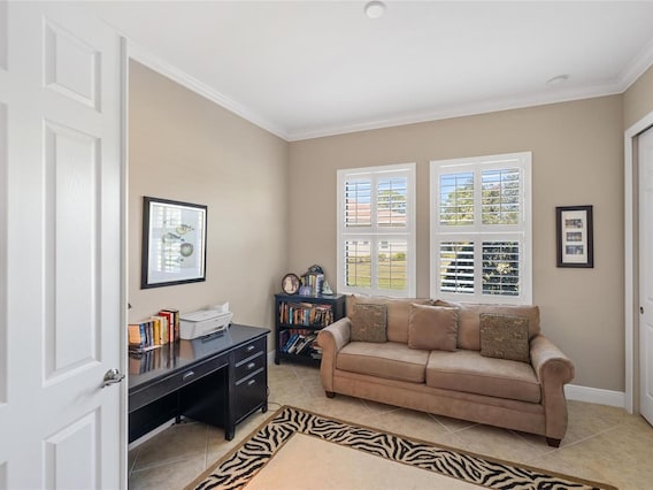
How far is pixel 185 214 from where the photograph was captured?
2.88 metres

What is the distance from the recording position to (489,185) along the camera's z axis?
3327 millimetres

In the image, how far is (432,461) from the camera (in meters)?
2.17

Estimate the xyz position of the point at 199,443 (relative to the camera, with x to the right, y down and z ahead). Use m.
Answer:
(-0.94, 1.48, 2.45)

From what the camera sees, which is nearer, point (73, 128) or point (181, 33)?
point (73, 128)

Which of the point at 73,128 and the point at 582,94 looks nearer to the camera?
the point at 73,128

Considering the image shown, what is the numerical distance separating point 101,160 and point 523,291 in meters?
3.54

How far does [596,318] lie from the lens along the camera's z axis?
9.53ft

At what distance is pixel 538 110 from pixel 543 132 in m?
0.23

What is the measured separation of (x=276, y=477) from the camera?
6.78ft

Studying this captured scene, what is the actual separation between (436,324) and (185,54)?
311cm

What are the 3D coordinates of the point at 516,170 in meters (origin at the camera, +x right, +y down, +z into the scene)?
(1.97, -0.76, 3.22)

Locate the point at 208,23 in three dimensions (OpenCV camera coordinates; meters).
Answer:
(-0.78, -1.47, 2.19)

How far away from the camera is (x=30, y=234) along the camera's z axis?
3.76 ft

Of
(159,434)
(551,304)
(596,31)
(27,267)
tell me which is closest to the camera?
(27,267)

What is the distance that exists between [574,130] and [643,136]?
525 mm

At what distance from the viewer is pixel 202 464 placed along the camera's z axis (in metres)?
2.22

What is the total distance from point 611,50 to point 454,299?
248 centimetres

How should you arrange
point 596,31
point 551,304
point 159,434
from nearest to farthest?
point 596,31, point 159,434, point 551,304

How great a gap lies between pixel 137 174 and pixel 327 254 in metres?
2.29

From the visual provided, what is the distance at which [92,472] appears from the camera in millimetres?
1339

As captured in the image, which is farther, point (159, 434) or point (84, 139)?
point (159, 434)

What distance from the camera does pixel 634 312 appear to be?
8.83 feet
